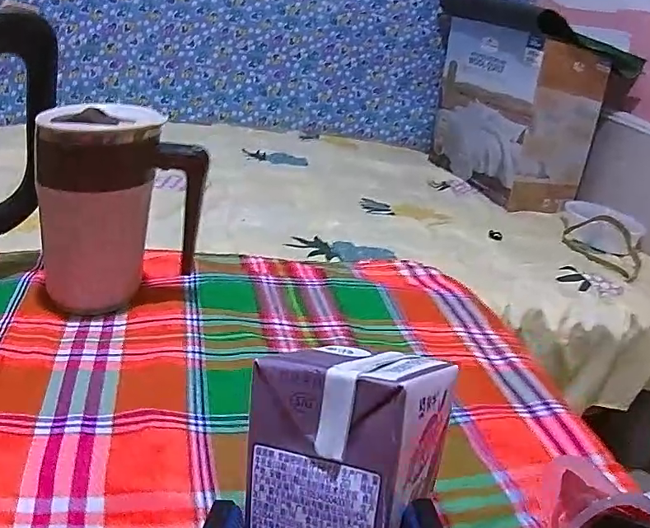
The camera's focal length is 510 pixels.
which is deeper point [567, 331] or point [13, 146]
Answer in a sentence.
Checking point [567, 331] against point [13, 146], the farther from the camera turns out to be point [13, 146].
Estimate the camera's range to point [169, 33]. Answer in a sentence.
The camera depth at point [169, 33] is 122.7 cm.
How far from the camera would you say point [443, 316] is? Answer in a sentence.
The z-distance from the camera to point [443, 316] is 41.9 cm.
What's the length of the vector from point [13, 146] to point [464, 91]? Answer in a sentence.
The distance from point [13, 146] to point [464, 91] is 118.9 cm.
